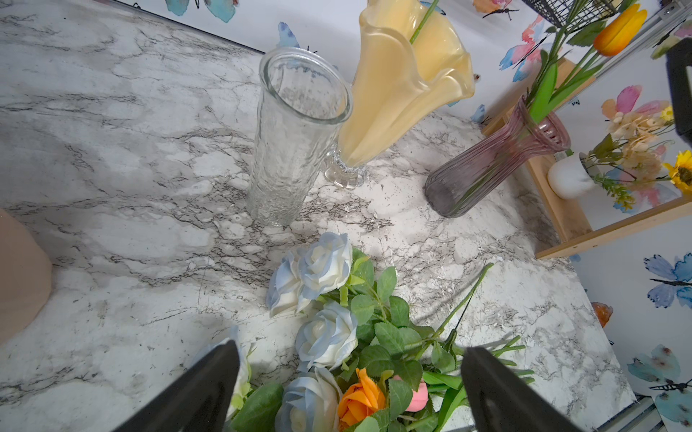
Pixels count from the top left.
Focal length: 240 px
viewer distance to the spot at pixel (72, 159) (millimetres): 277
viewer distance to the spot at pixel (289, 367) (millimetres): 281
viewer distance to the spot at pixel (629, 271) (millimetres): 571
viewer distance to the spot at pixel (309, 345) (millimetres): 247
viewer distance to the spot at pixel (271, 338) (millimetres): 286
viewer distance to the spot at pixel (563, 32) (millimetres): 293
